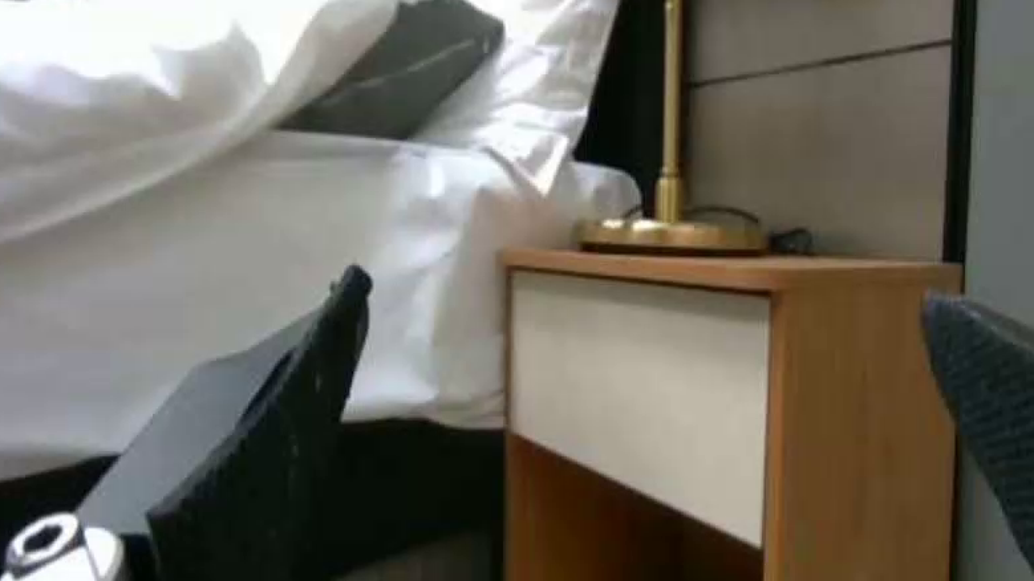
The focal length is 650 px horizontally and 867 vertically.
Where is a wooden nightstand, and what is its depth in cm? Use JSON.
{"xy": [729, 442], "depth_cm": 49.8}
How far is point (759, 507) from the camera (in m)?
0.476
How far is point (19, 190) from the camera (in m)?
0.437
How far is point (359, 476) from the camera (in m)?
0.659
